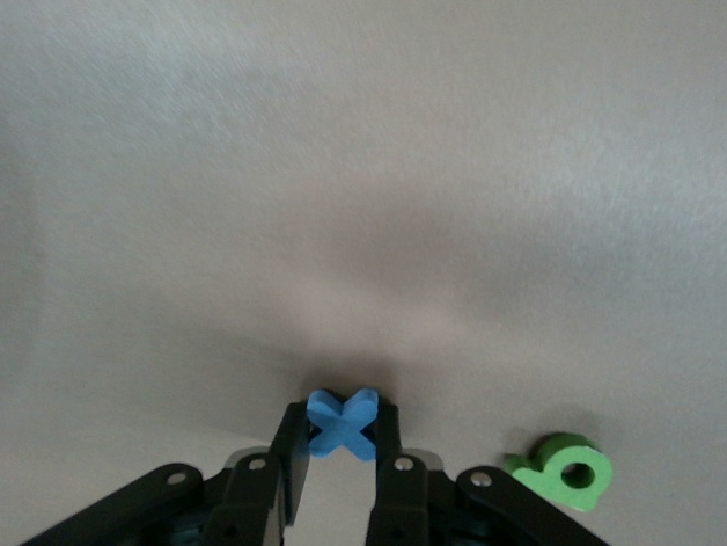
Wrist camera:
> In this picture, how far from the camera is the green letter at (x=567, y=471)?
16.0 centimetres
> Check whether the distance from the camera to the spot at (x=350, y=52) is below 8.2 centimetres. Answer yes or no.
no
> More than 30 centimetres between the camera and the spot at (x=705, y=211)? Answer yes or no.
no
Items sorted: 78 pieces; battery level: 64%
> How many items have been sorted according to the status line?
The status line reports that 78 pieces have been sorted.
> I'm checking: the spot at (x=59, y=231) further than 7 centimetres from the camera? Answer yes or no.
yes
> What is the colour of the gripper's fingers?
Black
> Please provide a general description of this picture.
A black robotic gripper holds an X-shaped foam piece above a plain pale surface, with another rounded foam piece lying nearby.
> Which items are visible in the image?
A gripper and two foam shapes
